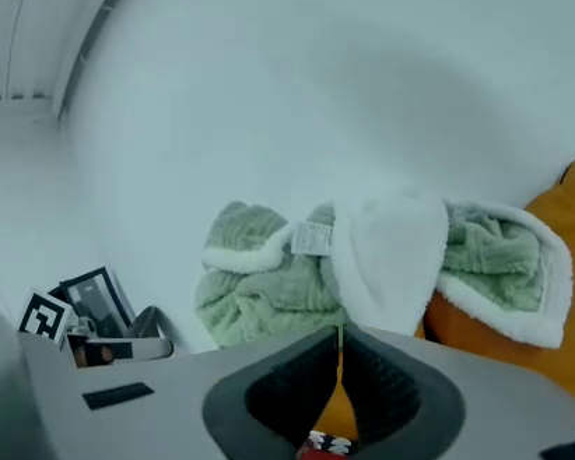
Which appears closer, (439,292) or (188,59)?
(439,292)

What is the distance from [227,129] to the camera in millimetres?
596

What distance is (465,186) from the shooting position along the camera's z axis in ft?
1.083

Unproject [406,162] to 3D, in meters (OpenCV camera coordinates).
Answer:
(0.244, -0.143, 0.382)

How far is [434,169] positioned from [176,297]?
115.6cm

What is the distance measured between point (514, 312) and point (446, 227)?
0.519ft

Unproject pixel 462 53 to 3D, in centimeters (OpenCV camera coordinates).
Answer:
(33.9, -37.6, 25.8)

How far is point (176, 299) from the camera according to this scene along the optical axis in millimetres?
1013

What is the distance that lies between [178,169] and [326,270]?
2.306ft

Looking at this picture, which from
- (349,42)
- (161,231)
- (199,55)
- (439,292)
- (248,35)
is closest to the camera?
(439,292)

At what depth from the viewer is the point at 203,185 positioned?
703mm

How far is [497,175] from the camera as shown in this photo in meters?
0.289

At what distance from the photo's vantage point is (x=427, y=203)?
273 millimetres

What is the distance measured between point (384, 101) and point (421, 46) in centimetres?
15.6

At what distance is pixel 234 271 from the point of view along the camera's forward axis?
1.284ft

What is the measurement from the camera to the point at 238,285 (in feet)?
1.315

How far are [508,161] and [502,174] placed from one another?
1.20 inches

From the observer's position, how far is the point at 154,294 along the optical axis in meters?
1.142

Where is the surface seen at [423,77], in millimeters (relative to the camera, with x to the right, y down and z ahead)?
(265, -323, 316)

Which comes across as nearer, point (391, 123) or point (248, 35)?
point (391, 123)

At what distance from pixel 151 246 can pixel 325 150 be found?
96.1cm

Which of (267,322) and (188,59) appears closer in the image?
(267,322)

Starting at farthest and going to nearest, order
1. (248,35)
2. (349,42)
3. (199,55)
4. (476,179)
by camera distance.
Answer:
(199,55), (248,35), (349,42), (476,179)
